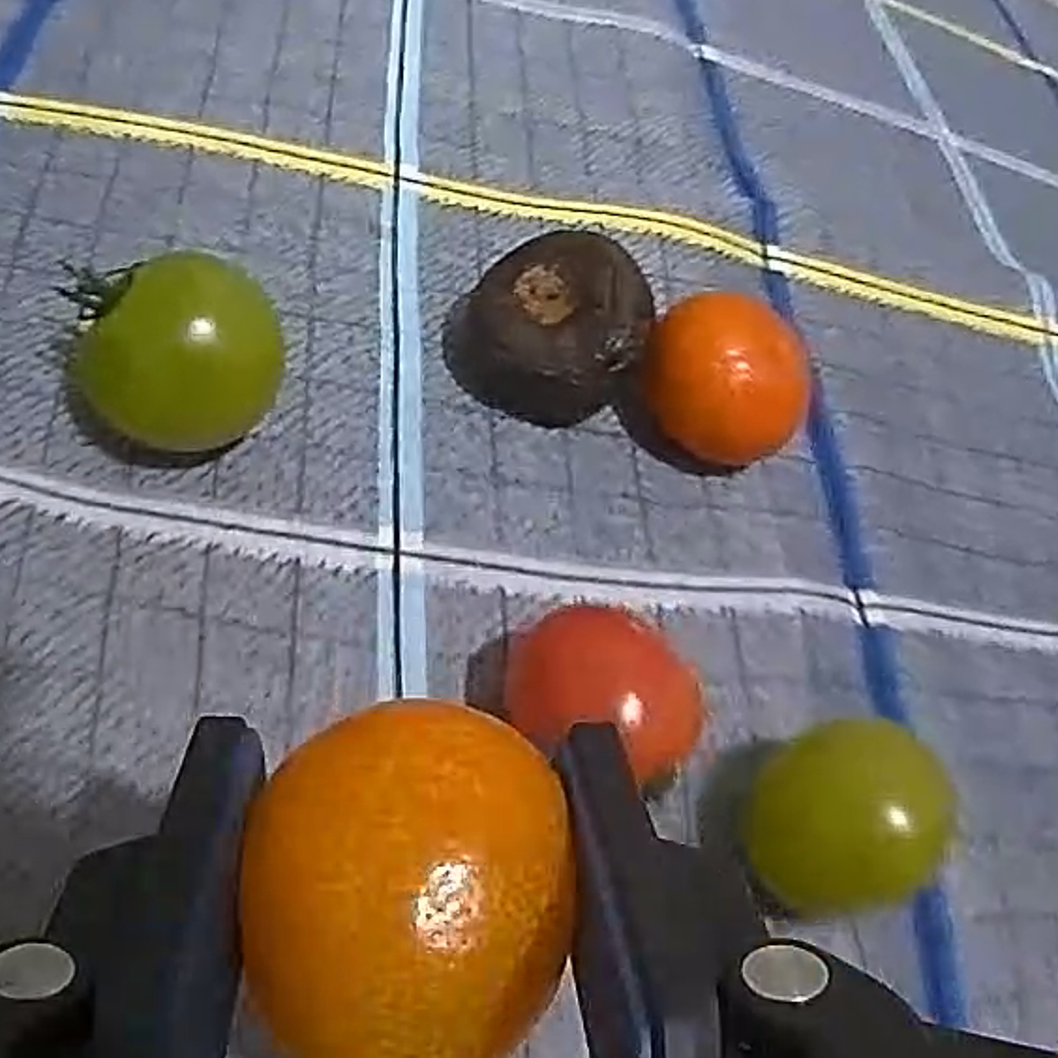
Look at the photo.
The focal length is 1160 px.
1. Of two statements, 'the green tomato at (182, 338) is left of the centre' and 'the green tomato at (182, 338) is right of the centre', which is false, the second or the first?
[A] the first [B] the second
[B]
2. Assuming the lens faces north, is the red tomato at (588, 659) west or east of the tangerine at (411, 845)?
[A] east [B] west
[A]
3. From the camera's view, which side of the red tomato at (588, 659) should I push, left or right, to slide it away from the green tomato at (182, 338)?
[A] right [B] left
[B]
